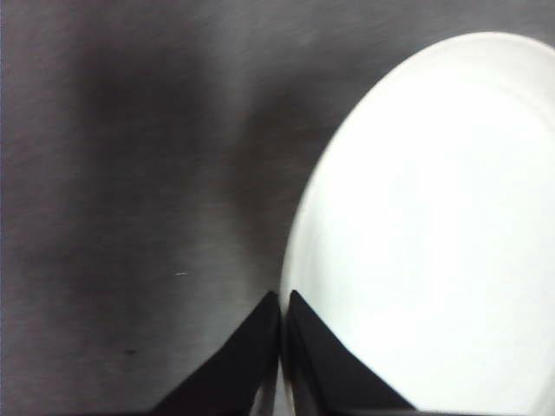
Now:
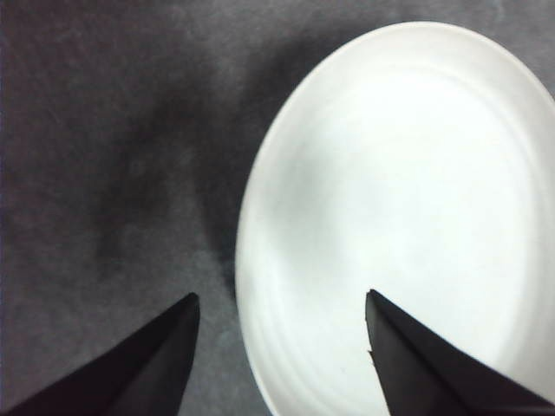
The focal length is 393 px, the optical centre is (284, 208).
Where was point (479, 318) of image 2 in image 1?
out of view
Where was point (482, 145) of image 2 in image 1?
out of view
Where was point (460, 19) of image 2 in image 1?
out of view
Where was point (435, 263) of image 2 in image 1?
out of view
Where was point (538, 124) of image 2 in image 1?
out of view
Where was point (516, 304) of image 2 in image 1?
out of view
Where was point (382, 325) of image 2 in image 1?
on the gripper
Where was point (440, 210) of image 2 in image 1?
out of view
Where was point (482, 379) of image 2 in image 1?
on the gripper
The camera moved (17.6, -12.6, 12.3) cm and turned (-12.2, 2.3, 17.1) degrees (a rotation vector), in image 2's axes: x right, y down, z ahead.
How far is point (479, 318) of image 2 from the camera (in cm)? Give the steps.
In image 1: out of view, so can't triangulate
Depth by eye ≈ 21.2 cm
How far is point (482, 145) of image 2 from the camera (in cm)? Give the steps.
In image 1: out of view, so can't triangulate
Depth by eye ≈ 21.6 cm
